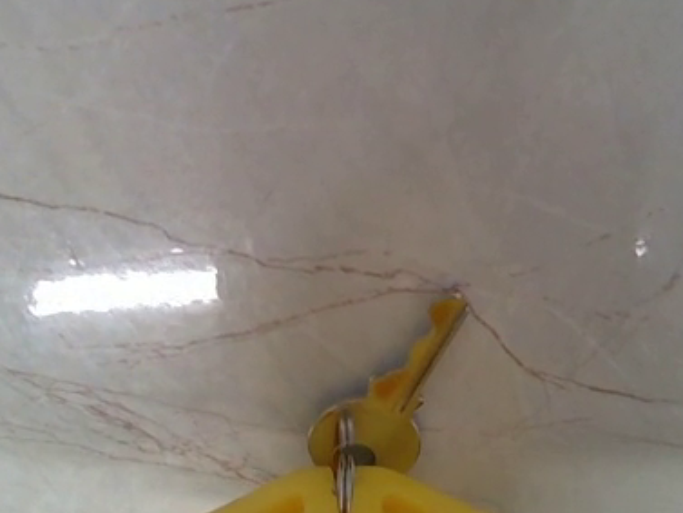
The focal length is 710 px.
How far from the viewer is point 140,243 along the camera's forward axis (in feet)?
0.276

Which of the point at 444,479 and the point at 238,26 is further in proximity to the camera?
the point at 444,479

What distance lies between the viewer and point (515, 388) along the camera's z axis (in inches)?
3.44

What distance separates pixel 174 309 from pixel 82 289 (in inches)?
0.47

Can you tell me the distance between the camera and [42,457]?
100 millimetres

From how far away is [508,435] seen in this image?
0.296 ft

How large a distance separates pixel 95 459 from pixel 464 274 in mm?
58

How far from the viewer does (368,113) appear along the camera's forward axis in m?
0.075

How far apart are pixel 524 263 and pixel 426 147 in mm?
17

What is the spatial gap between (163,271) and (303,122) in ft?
0.083

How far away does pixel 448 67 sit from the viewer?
0.072m

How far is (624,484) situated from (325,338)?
0.043 m

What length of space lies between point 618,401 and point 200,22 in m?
0.065

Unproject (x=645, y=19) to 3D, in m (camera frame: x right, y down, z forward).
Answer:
(0.029, -0.023, 0.068)

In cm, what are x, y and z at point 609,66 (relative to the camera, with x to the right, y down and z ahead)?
(2.7, -1.9, 7.1)

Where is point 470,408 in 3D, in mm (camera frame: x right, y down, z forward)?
(16, 19, 89)

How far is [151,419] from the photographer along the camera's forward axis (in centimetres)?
9.5

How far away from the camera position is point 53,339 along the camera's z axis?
9.1cm

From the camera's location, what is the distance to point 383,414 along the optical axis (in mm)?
90

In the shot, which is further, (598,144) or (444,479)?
(444,479)

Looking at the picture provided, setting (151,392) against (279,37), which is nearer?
(279,37)
